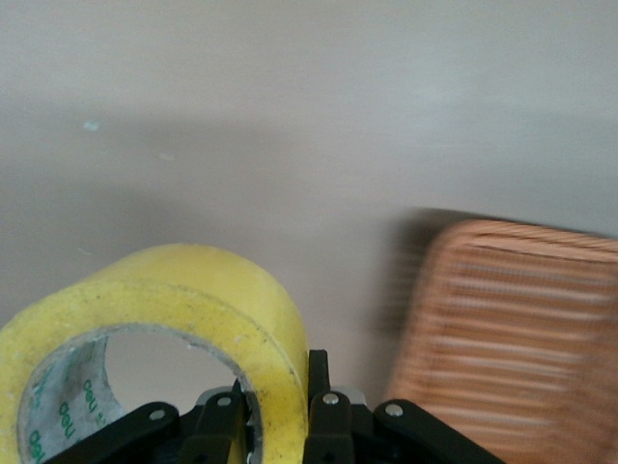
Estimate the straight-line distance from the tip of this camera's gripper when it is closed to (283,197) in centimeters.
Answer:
18.1

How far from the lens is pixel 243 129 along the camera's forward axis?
30.1cm

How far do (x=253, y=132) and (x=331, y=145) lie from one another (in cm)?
6.4

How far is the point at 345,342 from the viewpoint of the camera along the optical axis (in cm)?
36.2

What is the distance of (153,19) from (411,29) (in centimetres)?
19.4

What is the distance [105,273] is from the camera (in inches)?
4.55

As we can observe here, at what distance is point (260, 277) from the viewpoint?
0.139m

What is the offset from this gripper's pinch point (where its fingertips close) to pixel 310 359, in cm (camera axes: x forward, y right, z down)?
(-1.6, 1.0, -1.0)

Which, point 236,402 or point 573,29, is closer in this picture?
point 236,402

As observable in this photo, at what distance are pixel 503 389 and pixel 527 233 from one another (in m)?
0.184

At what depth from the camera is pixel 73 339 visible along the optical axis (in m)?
0.108

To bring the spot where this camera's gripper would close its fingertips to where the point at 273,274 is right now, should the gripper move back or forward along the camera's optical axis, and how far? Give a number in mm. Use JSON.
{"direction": "forward", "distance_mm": 177}

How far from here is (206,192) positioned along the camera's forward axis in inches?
12.42

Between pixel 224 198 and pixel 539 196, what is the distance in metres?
0.275

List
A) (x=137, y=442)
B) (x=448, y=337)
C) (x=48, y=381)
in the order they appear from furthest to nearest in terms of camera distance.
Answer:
(x=448, y=337) → (x=48, y=381) → (x=137, y=442)

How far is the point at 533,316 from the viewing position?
359 mm

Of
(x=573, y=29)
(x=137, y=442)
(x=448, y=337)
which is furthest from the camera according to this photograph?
(x=448, y=337)

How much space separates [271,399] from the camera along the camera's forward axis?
0.377ft

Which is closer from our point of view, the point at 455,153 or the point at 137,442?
the point at 137,442

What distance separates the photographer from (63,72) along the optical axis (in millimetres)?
282

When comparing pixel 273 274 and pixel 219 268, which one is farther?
pixel 273 274

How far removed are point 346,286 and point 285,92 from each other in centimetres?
17.6

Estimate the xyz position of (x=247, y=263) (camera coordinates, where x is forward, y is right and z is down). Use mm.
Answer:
(144, -25, 11)

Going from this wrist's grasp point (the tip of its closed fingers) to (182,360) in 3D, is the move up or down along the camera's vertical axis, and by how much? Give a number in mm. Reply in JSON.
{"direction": "down", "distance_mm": 62}

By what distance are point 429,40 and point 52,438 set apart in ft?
1.070

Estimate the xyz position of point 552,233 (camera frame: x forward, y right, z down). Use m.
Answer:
(0.303, 0.198, 0.000)

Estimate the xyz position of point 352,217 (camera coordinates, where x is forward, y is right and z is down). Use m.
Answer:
(0.327, 0.036, -0.014)
